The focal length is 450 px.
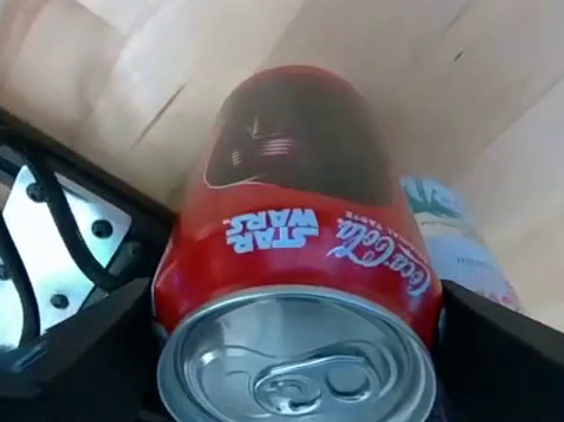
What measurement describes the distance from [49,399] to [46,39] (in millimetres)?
163

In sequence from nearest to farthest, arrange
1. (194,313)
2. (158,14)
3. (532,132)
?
(194,313) < (158,14) < (532,132)

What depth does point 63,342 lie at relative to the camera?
0.225 ft

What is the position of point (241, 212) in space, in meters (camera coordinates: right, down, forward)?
(-0.008, 0.000, 0.088)

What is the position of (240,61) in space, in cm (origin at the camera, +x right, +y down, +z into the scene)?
(-1.7, -5.9, 17.8)

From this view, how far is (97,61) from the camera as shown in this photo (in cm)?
17.8

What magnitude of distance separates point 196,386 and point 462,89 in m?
0.15

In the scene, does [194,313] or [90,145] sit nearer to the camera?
[194,313]

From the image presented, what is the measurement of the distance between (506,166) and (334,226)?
14.7cm

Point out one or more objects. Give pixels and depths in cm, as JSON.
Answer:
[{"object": "paler can", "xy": [460, 241], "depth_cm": 16.4}, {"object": "red Coca-Cola can", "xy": [304, 269], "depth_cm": 7.8}]

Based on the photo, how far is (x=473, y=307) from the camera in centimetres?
8.9

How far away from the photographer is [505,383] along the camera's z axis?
0.256 ft

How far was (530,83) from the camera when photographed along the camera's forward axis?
0.18 meters

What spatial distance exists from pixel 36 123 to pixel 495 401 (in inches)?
7.82

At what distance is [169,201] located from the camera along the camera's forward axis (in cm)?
21.3

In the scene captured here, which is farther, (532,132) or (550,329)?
(532,132)

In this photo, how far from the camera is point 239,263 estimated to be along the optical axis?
80mm

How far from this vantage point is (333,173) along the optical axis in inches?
3.87
